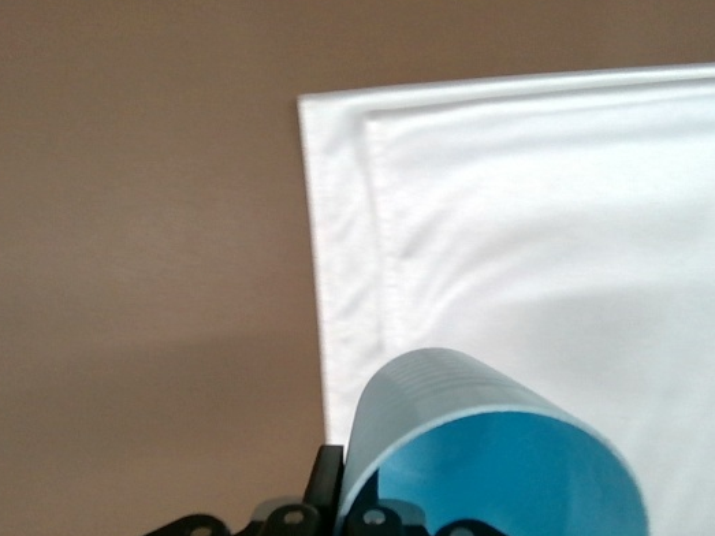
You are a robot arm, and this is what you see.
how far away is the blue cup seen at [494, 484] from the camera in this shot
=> The distance from the camera to the blue cup seen at [494, 484] comes out to 7.4 in.
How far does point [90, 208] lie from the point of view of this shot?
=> The camera is separated from point [90, 208] by 14.7 in.
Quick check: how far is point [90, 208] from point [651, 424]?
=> A straight line from point [90, 208] to point [651, 424] would be 16.8 in long.
